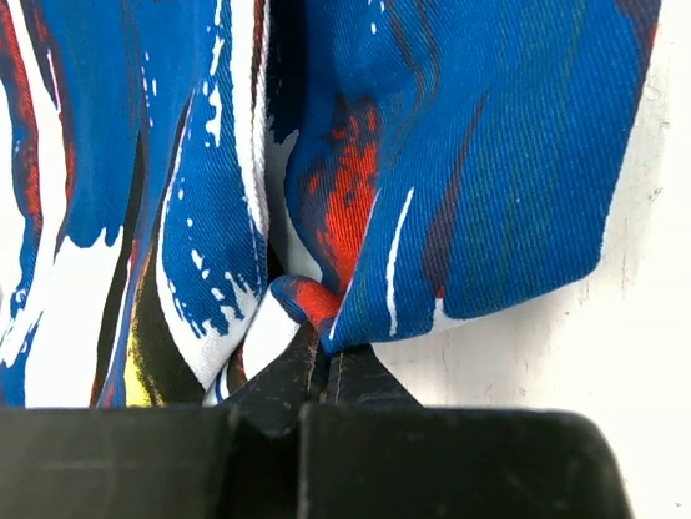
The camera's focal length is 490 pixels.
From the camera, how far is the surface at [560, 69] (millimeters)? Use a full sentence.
From the viewpoint of this photo, the surface at [560, 69] is 102 millimeters away.
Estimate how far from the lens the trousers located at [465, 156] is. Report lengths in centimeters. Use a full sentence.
Looking through the camera, the trousers located at [465, 156] is about 10.9 centimeters away.
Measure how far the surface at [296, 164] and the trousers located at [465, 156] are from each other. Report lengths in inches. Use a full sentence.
In the real scene, the surface at [296, 164] and the trousers located at [465, 156] are separated by 2.5 inches, point to point.
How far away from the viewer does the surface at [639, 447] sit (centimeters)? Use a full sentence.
From the lens, the surface at [639, 447] is about 14.3 centimeters away.
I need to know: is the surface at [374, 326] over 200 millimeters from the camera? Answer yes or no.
No
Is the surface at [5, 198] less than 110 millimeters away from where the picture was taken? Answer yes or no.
No
